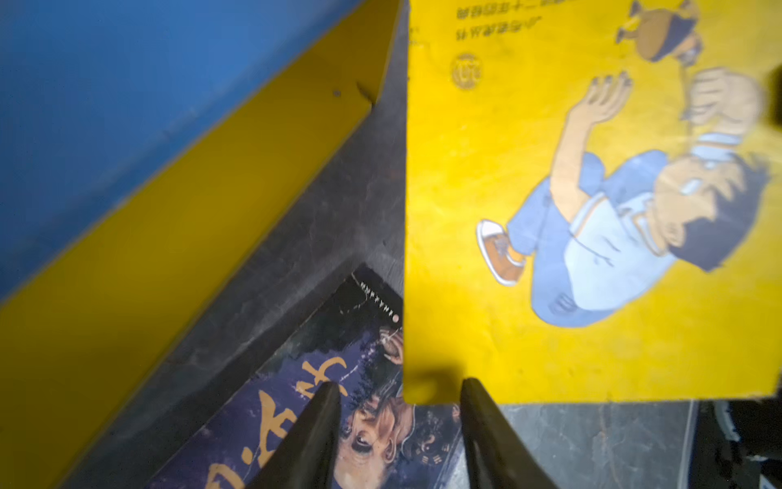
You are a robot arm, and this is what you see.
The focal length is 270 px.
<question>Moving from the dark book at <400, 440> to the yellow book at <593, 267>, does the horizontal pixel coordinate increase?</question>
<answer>Yes</answer>
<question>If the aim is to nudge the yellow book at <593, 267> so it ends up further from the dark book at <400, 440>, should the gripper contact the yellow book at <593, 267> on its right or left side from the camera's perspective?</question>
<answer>Left</answer>
